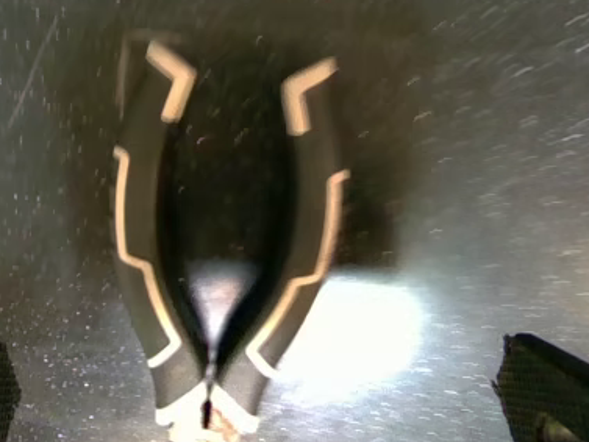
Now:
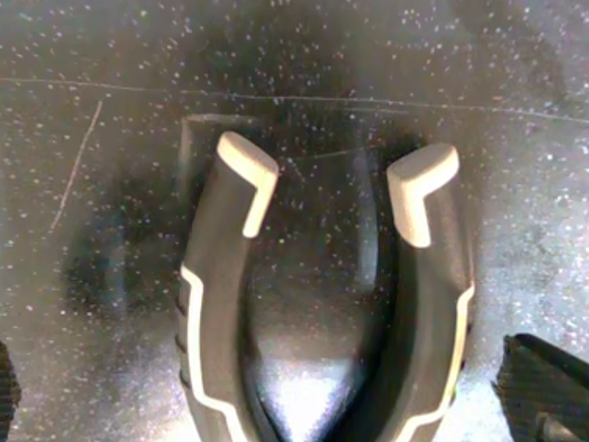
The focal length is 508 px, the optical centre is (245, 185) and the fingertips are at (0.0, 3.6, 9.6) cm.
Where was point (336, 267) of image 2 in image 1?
[242, 166]
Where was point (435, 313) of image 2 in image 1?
[309, 188]
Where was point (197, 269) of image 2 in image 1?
[126, 147]
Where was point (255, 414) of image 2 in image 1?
[173, 290]
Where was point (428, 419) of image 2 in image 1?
[308, 281]
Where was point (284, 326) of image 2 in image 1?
[202, 220]
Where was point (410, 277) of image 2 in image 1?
[294, 164]
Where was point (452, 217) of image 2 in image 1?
[326, 113]
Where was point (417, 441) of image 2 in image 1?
[299, 299]
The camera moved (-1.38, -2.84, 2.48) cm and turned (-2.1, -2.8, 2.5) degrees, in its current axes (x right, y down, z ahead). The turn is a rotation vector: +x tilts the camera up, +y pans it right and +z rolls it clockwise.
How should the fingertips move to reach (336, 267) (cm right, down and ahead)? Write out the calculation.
Same point in image 1: (242, 166)
Lens distortion: small
With the camera's turn undone = (242, 166) rotated by (2.1, 2.8, -2.5) degrees = (266, 147)
Disparity in y = 147 - 267 = -120 px
Pixels from centre = 147 - 185 = -38 px
Depth = (focal length · move down - pixels from centre · move ahead) / disparity = (508 · (-2.84) - (-38) · 2.48) / (-120) = (-1442.72 - (-94.24)) / (-120) = -1348.48 / (-120) = 11.2 cm
Right of the camera = (x - centre x) · depth / focal length = (336 - 245) · 11.2 / 508 = 2.0 cm
Down from the camera = (y - centre y) · depth / focal length = (267 - 185) · 11.2 / 508 = 1.8 cm
From the fingertips = (right, down, depth) - fingertips = (2.0, 1.8, 11.2) - (0.0, 3.6, 9.6) = (2.0, -1.8, 1.6) cm
Between the fingers? no
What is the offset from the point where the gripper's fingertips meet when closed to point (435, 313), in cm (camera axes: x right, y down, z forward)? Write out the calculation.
Same point in image 1: (309, 188)
Lens distortion: small
With the camera's turn undone = (309, 188) rotated by (2.1, 2.8, -2.5) degrees = (334, 166)
Disparity in y = 166 - 313 = -147 px
Pixels from centre = 166 - 185 = -19 px
Depth = (focal length · move down - pixels from centre · move ahead) / disparity = (508 · (-2.84) - (-19) · 2.48) / (-147) = (-1442.72 - (-47.12)) / (-147) = -1395.6 / (-147) = 9.5 cm
Right of the camera = (x - centre x) · depth / focal length = (435 - 245) · 9.5 / 508 = 3.6 cm
Down from the camera = (y - centre y) · depth / focal length = (313 - 185) · 9.5 / 508 = 2.4 cm
From the fingertips = (right, down, depth) - fingertips = (3.6, 2.4, 9.5) - (0.0, 3.6, 9.6) = (3.6, -1.2, -0.1) cm
Between the fingers? maybe
